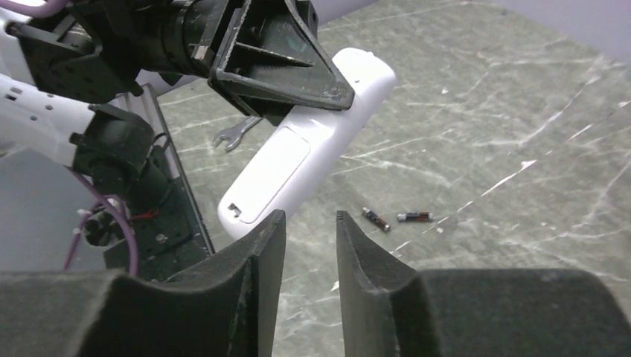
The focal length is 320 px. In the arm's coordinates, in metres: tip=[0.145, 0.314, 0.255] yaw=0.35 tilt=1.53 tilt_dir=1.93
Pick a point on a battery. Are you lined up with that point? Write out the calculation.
Battery: at (371, 216)
Going straight down, the gripper lands at: (346, 334)
Gap right in the image ≈ 0.039 m
Gap up in the image ≈ 0.138 m
Image right, in the arm's axes = (cos(yaw), sin(yaw)) = (cos(0.35), sin(0.35)) = (0.939, 0.343)
Image up, in the arm's axes = (-sin(yaw), cos(yaw)) = (-0.343, 0.939)
Move = gap right × image right + gap up × image up = 0.039 × (0.939, 0.343) + 0.138 × (-0.343, 0.939) = (-0.011, 0.143) m
Target = tip + move = (0.145, 0.314) + (-0.011, 0.143) = (0.134, 0.457) m
Length of the move = √((-0.011)² + 0.143²) = 0.143 m
Lined up (within 0.02 m)? 0.143 ≥ 0.02, so no
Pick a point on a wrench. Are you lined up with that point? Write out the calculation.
Wrench: at (231, 134)
Going straight down, the gripper lands at: (346, 334)
Gap right in the image ≈ -0.177 m
Gap up in the image ≈ 0.306 m
Image right, in the arm's axes = (cos(yaw), sin(yaw)) = (cos(0.35), sin(0.35)) = (0.939, 0.343)
Image up, in the arm's axes = (-sin(yaw), cos(yaw)) = (-0.343, 0.939)
Move = gap right × image right + gap up × image up = -0.177 × (0.939, 0.343) + 0.306 × (-0.343, 0.939) = (-0.271, 0.227) m
Target = tip + move = (0.145, 0.314) + (-0.271, 0.227) = (-0.126, 0.541) m
Length of the move = √((-0.271)² + 0.227²) = 0.354 m
Lined up (within 0.02 m)? 0.354 ≥ 0.02, so no
